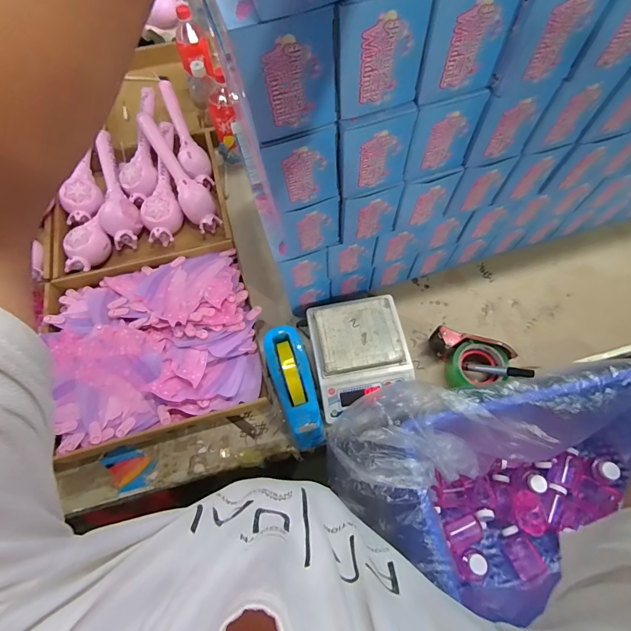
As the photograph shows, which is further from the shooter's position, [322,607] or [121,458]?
[121,458]

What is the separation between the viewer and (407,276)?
0.786 m

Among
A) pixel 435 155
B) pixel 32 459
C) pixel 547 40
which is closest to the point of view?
pixel 32 459

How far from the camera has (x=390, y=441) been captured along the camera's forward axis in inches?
21.54

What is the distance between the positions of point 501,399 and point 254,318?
45.9cm

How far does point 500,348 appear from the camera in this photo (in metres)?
0.668

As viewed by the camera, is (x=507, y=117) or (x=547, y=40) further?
(x=507, y=117)

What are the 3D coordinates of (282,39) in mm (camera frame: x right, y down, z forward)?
(-27, -229, 298)

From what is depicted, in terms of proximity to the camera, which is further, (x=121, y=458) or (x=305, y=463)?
(x=305, y=463)

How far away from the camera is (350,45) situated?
32.8 centimetres

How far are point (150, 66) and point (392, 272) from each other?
0.988m

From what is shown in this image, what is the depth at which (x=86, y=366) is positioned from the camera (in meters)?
0.634

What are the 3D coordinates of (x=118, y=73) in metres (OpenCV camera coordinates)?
(-0.085, -0.104, 0.155)

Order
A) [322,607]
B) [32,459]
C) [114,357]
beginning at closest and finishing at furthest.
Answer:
[32,459], [322,607], [114,357]

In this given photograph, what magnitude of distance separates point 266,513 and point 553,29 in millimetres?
535

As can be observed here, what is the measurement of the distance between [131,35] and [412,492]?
0.596 meters

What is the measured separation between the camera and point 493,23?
0.343 meters

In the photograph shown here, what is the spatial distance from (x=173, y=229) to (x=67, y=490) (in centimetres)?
55.0

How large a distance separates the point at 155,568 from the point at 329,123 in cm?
41.0

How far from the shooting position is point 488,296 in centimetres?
79.2

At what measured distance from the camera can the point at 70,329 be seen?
667mm

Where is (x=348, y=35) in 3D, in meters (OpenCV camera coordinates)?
(0.029, -0.249, 0.320)

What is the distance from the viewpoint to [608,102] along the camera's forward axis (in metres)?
0.467
